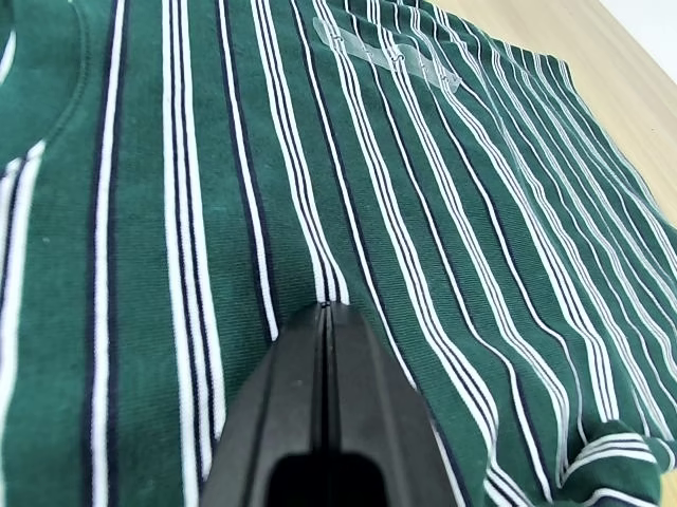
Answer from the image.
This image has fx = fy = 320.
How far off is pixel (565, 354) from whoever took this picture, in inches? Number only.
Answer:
5.5
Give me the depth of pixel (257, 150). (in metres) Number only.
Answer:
0.124
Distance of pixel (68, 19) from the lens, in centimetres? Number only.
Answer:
11.4
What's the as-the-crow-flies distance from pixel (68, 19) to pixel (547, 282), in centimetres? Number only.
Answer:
22.8
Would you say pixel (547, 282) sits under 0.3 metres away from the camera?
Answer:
yes
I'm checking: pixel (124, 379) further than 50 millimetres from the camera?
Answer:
yes
